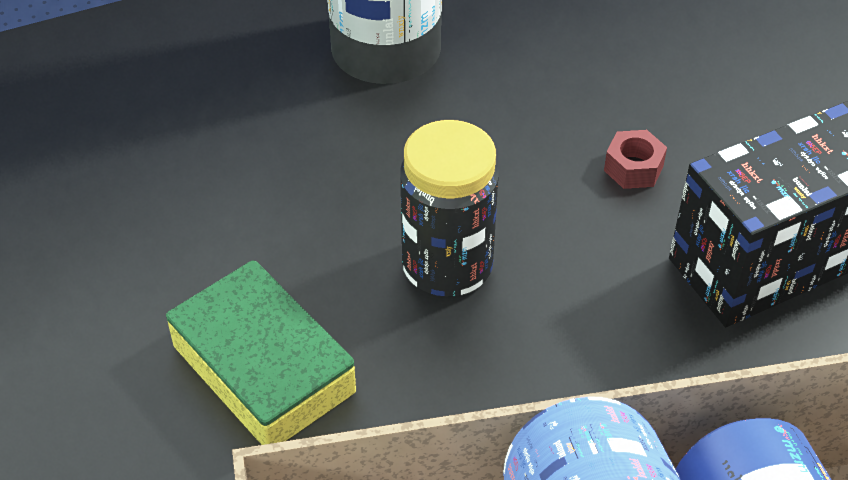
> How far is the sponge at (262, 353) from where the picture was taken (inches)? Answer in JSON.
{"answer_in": 32.4}
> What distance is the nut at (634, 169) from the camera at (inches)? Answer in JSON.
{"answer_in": 37.2}
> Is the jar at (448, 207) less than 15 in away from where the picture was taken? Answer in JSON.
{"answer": false}
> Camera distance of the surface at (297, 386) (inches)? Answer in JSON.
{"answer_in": 31.8}
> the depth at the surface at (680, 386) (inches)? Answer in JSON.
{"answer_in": 27.7}
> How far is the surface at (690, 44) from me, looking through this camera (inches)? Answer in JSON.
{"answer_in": 41.8}
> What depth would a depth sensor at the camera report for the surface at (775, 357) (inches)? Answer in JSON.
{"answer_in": 34.0}
